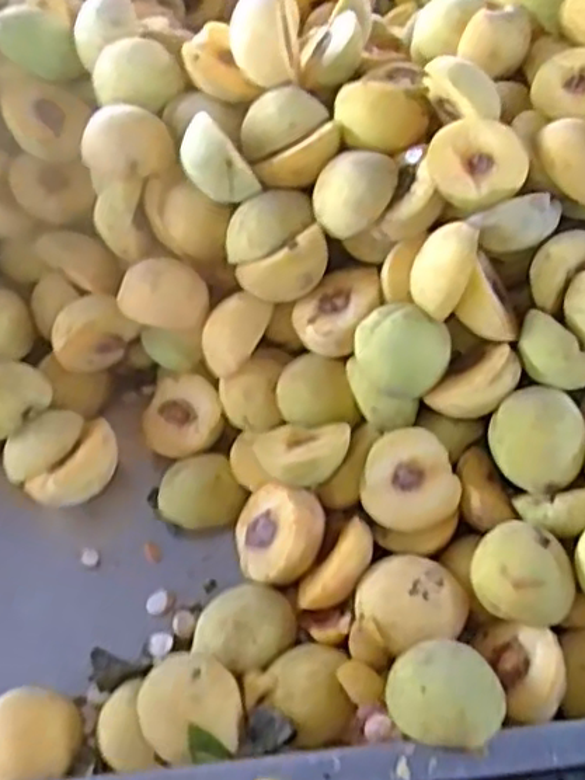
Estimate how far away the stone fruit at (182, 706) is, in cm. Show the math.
Edge pixels: (186, 652), (186, 763)
Actual size ~ 5.9 cm
Apparent size = 763 - 652 = 111 px
Focal length ~ 790 px
Depth = focal length * actual size / apparent size = 790 * 5.9 / 111 = 42.0 cm
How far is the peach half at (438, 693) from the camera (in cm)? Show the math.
Edge pixels: (385, 695), (505, 695)
Actual size ~ 6.2 cm
Apparent size = 505 - 385 = 120 px
Depth = focal length * actual size / apparent size = 790 * 6.2 / 120 = 40.8 cm
